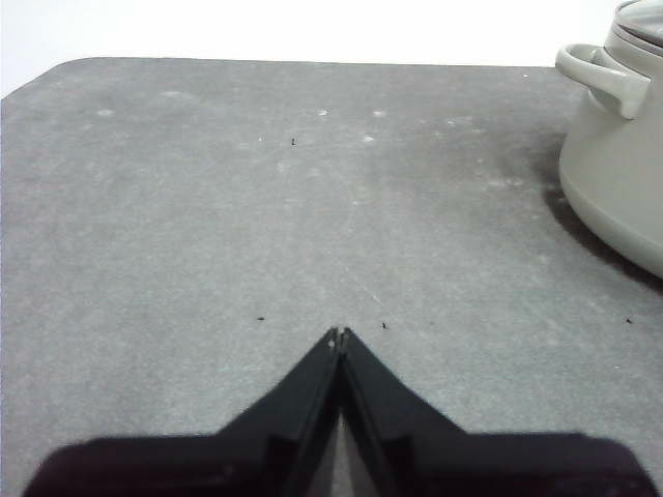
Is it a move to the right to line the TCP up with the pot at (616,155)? yes
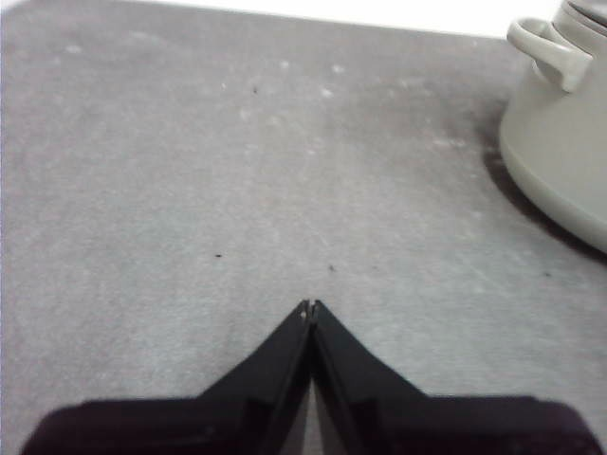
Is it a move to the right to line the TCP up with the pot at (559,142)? yes
